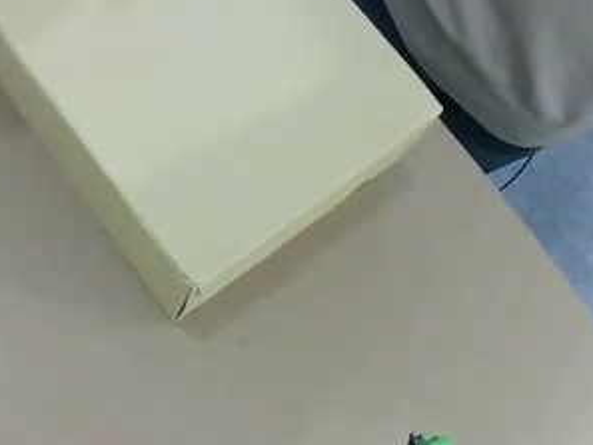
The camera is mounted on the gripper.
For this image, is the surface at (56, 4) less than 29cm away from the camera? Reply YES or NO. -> NO
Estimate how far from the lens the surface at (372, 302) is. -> Approximately 51.5cm.
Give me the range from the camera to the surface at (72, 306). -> Approximately 49.2cm.
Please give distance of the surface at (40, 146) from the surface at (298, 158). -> Approximately 22.1cm.
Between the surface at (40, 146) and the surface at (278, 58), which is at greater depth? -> the surface at (40, 146)
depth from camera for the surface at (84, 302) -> The surface at (84, 302) sits about 49.4cm away.
